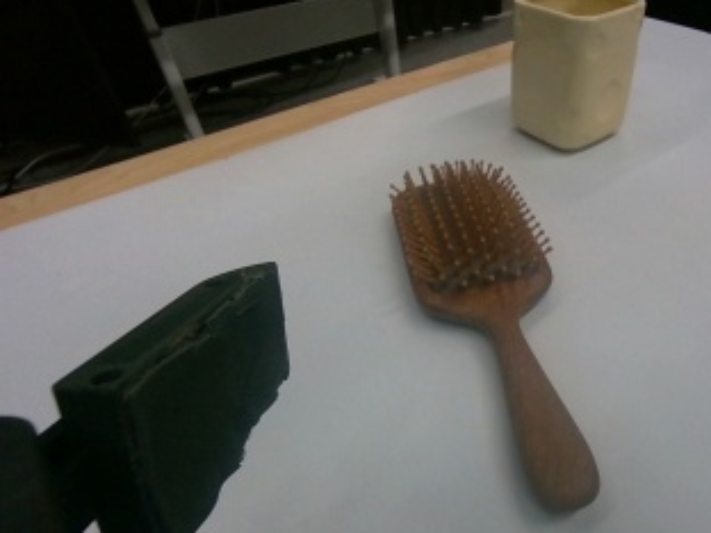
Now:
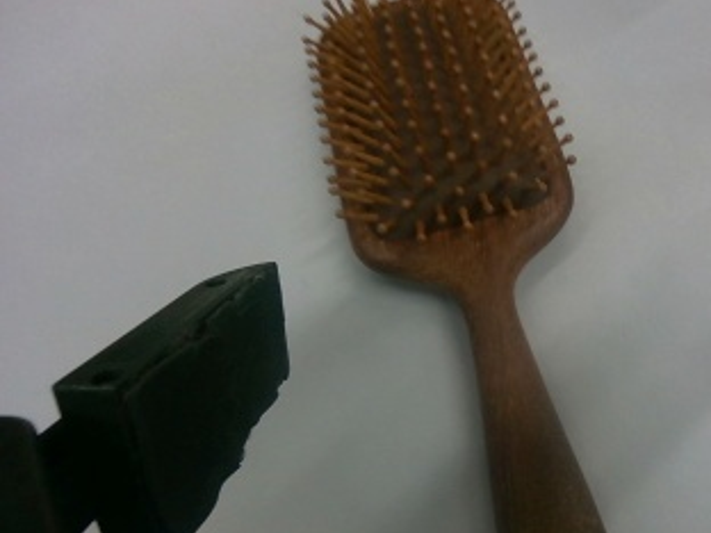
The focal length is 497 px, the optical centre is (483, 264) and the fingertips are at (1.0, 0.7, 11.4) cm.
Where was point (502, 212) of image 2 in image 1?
[511, 278]
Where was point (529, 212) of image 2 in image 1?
[527, 281]
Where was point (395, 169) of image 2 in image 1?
[443, 254]
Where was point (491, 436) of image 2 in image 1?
[512, 420]
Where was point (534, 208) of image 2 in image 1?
[529, 278]
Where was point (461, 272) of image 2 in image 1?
[486, 309]
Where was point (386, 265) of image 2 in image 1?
[437, 307]
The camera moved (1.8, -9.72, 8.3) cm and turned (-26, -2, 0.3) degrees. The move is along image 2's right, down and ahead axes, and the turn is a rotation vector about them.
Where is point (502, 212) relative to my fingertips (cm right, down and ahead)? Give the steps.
Match in image 1: (511, 278)
Lens distortion: small
Corrected for the turn = (511, 278) rotated by (26, 2, -0.3) degrees = (532, 38)
Disparity in y = 38 − 212 = -174 px
Pixels from centre = 38 − 264 = -226 px
Depth = (focal length × move down − pixels from centre × move ahead) ÷ disparity = (497 × (-9.72) − (-226) × 8.3) ÷ (-174) = (-4830.84 − (-1875.8)) ÷ (-174) = -2955.04 ÷ (-174) = 17.0 cm
Right of the camera = (x − centre x) × depth ÷ focal length = (502 − 483) × 17.0 ÷ 497 = 0.6 cm
Down from the camera = (y − centre y) × depth ÷ focal length = (212 − 264) × 17.0 ÷ 497 = -1.8 cm
Offset = (right, down, depth) − fingertips = (0.6, -1.8, 17.0) − (1.0, 0.7, 11.4) = (-0.4, -2.5, 5.6) cm
Is that point where the fingertips would close? no
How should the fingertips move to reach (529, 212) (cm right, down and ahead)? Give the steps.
Match in image 1: (527, 281)
Lens distortion: small
Corrected for the turn = (527, 281) rotated by (26, 2, -0.3) degrees = (549, 42)
Disparity in y = 42 − 212 = -170 px
Pixels from centre = 42 − 264 = -222 px
Depth = (focal length × move down − pixels from centre × move ahead) ÷ disparity = (497 × (-9.72) − (-222) × 8.3) ÷ (-170) = (-4830.84 − (-1842.6)) ÷ (-170) = -2988.24 ÷ (-170) = 17.6 cm
Right of the camera = (x − centre x) × depth ÷ focal length = (529 − 483) × 17.6 ÷ 497 = 1.6 cm
Down from the camera = (y − centre y) × depth ÷ focal length = (212 − 264) × 17.6 ÷ 497 = -1.8 cm
Offset = (right, down, depth) − fingertips = (1.6, -1.8, 17.6) − (1.0, 0.7, 11.4) = (0.6, -2.5, 6.2) cm
Is that point where the fingertips would close? no
